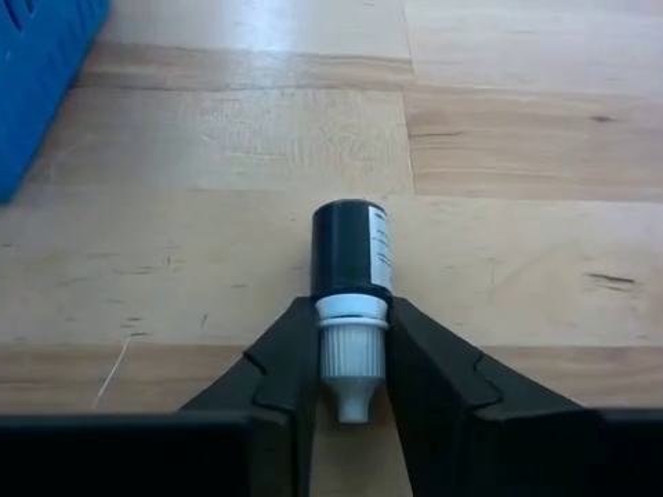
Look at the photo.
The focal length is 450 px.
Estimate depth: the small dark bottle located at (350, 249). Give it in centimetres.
9.8 centimetres.
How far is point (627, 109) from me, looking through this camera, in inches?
5.9 inches.
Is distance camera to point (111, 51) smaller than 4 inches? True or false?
False.
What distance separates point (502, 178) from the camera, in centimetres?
13.1 centimetres.
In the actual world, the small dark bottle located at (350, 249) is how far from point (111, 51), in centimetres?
10.1 centimetres.
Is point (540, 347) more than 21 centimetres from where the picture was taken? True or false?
False.
